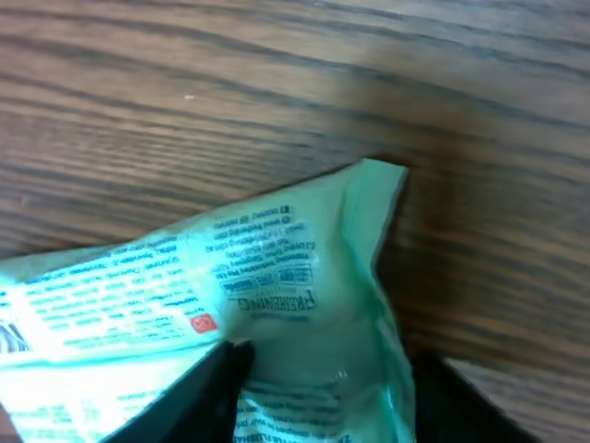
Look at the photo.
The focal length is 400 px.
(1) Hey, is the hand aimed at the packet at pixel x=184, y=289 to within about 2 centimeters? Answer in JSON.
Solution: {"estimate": false}
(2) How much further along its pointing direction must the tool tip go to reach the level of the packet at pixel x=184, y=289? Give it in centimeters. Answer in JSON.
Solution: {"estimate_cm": 0.9}
